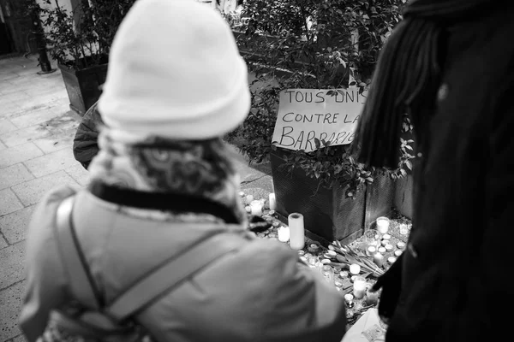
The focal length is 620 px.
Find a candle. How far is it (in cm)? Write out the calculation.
Location: (296, 231)
Edges: (295, 213), (297, 249)
Apparent size = sqrt((297 - 295)^2 + (249 - 213)^2) = 36 px
Actual size: about 13.5 cm
Distance from the camera = focal length * actual size / apparent size = 620 * 13.5 / 36 = 232.5 cm
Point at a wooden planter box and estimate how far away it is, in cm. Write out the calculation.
Location: (329, 203)
Edges: (274, 189), (390, 213)
Apparent size = sqrt((390 - 274)^2 + (213 - 189)^2) = 118 px
Actual size: about 45.5 cm
Distance from the camera = focal length * actual size / apparent size = 620 * 45.5 / 118 = 239.1 cm
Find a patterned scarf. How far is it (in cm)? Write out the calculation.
Location: (167, 172)
Edges: (95, 156), (237, 185)
Apparent size = sqrt((237 - 95)^2 + (185 - 156)^2) = 145 px
Actual size: about 24.9 cm
Distance from the camera = focal length * actual size / apparent size = 620 * 24.9 / 145 = 106.5 cm
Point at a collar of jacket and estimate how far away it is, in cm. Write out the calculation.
Location: (162, 201)
Edges: (88, 189), (236, 216)
Apparent size = sqrt((236 - 88)^2 + (216 - 189)^2) = 150 px
Actual size: about 25.7 cm
Distance from the camera = focal length * actual size / apparent size = 620 * 25.7 / 150 = 106.2 cm
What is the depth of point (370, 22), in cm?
194.9
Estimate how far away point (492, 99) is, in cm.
107.0
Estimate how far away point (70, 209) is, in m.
1.12
